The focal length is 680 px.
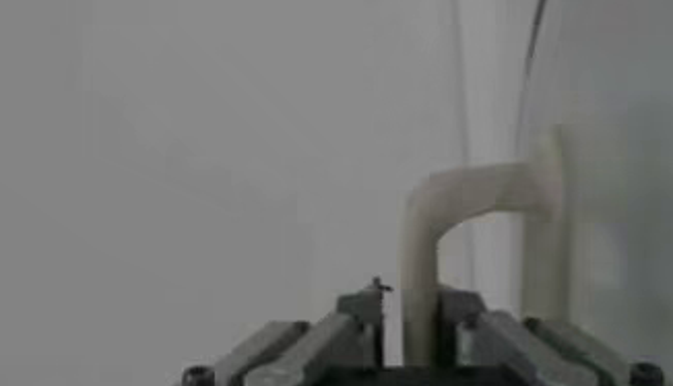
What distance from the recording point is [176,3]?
0.482 m

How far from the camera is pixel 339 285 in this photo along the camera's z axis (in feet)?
1.695

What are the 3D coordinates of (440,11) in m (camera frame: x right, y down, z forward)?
(0.078, -0.136, 0.497)

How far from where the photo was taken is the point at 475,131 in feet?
1.572

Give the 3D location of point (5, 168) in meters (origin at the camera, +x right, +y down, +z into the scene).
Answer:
(-0.228, -0.018, 0.477)

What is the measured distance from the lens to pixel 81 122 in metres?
0.482

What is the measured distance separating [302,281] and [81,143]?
0.186m

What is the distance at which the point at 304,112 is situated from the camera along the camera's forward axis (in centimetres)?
50.1

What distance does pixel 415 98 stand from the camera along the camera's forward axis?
50.5 centimetres

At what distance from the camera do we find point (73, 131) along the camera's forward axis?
1.581 ft

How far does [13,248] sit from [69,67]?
0.132m

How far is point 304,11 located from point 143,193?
0.175 metres

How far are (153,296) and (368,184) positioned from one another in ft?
0.573

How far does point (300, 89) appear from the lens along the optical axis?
0.499 m

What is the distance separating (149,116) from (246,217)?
0.330 feet

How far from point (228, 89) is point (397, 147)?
0.433 ft

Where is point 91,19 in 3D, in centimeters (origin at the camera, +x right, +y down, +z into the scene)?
(-17.1, -12.2, 47.5)

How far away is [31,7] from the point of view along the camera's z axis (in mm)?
469
